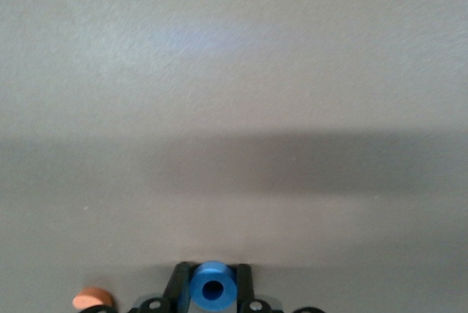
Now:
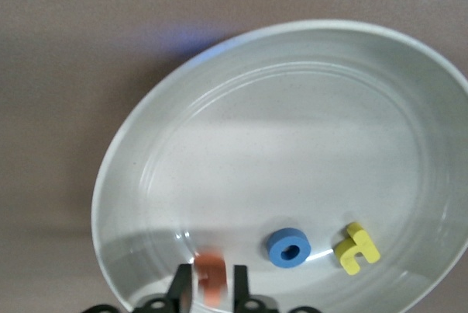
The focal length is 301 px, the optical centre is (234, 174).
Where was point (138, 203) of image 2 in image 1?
out of view
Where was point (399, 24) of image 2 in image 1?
out of view
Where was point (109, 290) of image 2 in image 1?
out of view
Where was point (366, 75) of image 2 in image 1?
out of view
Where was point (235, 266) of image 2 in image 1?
on the gripper
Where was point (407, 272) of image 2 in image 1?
out of view
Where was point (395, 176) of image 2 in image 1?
out of view
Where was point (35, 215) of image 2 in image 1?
out of view
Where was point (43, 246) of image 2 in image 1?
out of view
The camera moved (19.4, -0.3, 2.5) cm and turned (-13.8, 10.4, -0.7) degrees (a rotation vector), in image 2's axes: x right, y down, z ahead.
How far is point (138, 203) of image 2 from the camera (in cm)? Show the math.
Match in image 1: out of view, so can't triangulate
Estimated depth ≈ 15.0 cm
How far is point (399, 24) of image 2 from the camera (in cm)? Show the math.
Match in image 1: out of view, so can't triangulate
Estimated depth ≈ 13.3 cm
